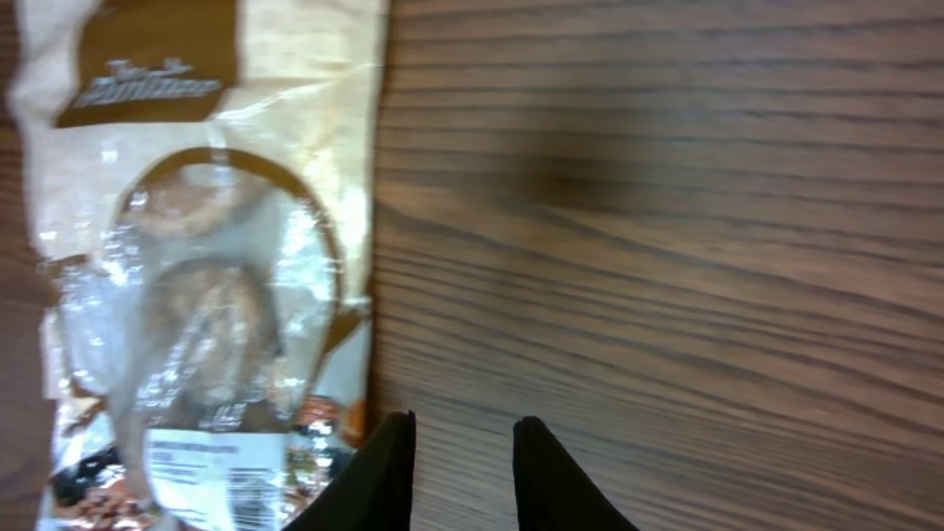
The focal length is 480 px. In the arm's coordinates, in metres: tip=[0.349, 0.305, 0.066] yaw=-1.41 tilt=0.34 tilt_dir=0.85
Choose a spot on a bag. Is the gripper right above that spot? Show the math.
Bag: pixel (192, 102)
Going straight down, the gripper lands at: (514, 332)
Error right in the image ≈ -0.102 m
Error up in the image ≈ 0.075 m
Image right, in the arm's axes = (cos(yaw), sin(yaw)) = (cos(-1.41), sin(-1.41)) = (0.160, -0.987)
Image up, in the arm's axes = (-sin(yaw), cos(yaw)) = (0.987, 0.160)
Move = error right · image right + error up · image up = -0.102 · (0.160, -0.987) + 0.075 · (0.987, 0.160) = (0.058, 0.113) m
Goal = tip + move = (0.349, 0.305) + (0.058, 0.113) = (0.407, 0.418) m
Length of the move = √(0.058² + 0.113²) = 0.127 m
Lined up (within 0.02 m)? 0.127 ≥ 0.02, so no
